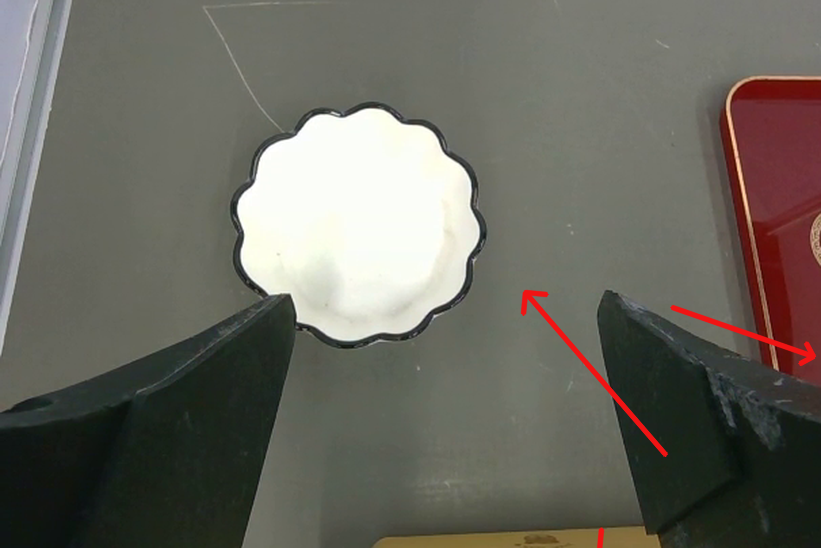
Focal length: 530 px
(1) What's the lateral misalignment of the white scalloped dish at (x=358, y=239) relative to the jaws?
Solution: Left 5.2 centimeters.
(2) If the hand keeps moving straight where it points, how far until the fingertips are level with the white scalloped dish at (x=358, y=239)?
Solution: ~12.7 centimeters.
